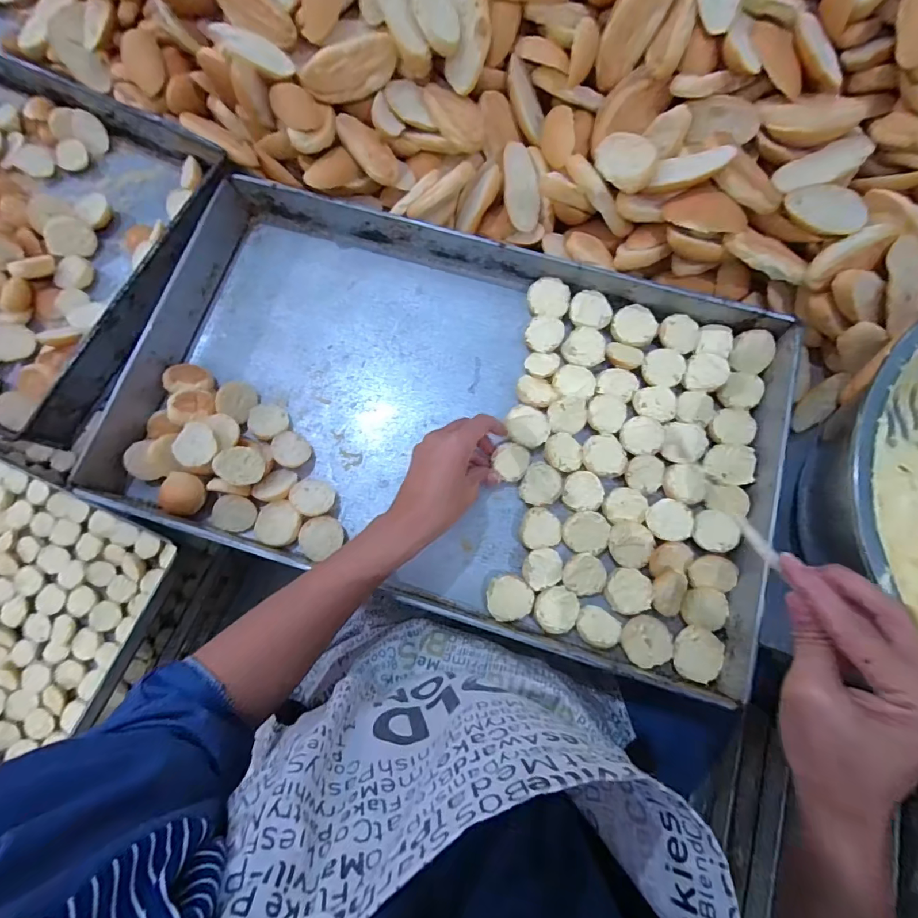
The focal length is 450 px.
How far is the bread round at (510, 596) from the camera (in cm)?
42.6
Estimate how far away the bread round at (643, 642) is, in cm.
41.2
